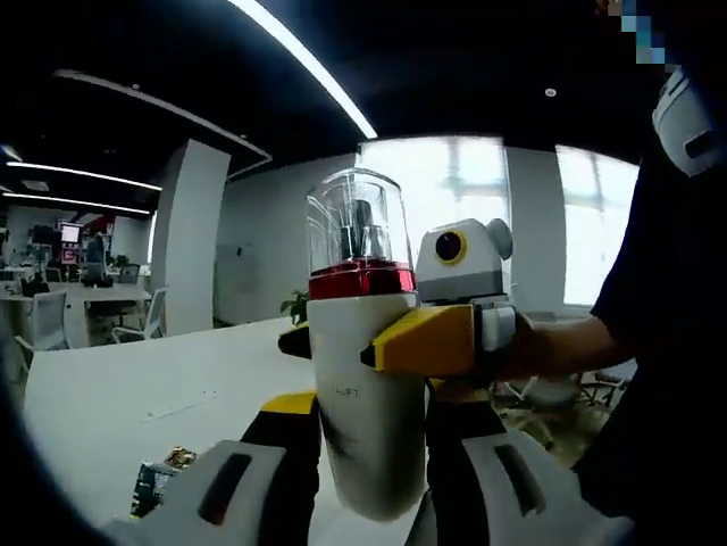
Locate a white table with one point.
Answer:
(102, 398)

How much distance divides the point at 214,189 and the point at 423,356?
336.9 cm

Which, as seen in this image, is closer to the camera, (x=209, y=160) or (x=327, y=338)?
(x=327, y=338)

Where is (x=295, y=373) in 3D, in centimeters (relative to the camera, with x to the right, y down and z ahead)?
(-25.6, 35.6, 77.4)

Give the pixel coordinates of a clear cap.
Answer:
[358,222]

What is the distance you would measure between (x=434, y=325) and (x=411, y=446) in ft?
0.19

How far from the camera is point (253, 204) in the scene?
10.632 feet

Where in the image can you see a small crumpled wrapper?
(153, 484)

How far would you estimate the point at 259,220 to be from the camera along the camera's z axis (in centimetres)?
316.9

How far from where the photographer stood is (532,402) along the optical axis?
110.3 centimetres

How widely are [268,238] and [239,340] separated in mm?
2339

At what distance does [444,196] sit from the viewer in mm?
2367

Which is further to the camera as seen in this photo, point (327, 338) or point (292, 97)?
point (292, 97)

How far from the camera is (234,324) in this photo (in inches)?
127.96

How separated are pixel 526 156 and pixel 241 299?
4.17 metres

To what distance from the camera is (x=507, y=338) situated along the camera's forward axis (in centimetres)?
10.9

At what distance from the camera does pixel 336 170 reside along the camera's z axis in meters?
2.82

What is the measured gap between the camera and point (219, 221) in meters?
3.48

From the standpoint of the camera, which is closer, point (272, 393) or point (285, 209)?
point (272, 393)

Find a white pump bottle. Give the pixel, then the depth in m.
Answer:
(364, 398), 0.078 m

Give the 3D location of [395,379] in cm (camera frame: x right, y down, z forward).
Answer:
(1.0, 3.9, 8.1)
